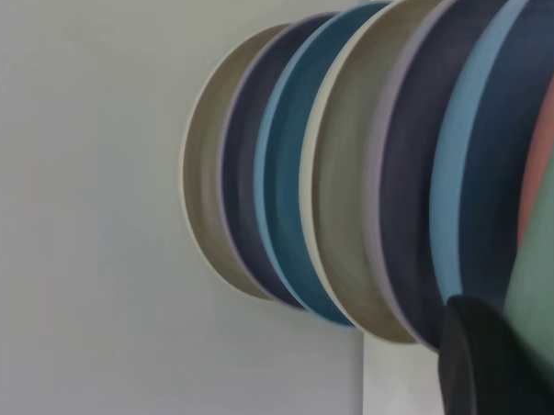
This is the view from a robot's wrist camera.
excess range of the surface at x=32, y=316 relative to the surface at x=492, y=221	17.1 cm
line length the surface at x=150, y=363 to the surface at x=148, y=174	14.4 cm
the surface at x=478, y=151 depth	20.9 cm
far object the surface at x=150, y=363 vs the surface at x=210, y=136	the surface at x=150, y=363
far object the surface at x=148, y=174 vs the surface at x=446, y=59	the surface at x=148, y=174
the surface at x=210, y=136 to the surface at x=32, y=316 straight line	17.8 cm
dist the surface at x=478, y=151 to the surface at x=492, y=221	2.8 cm
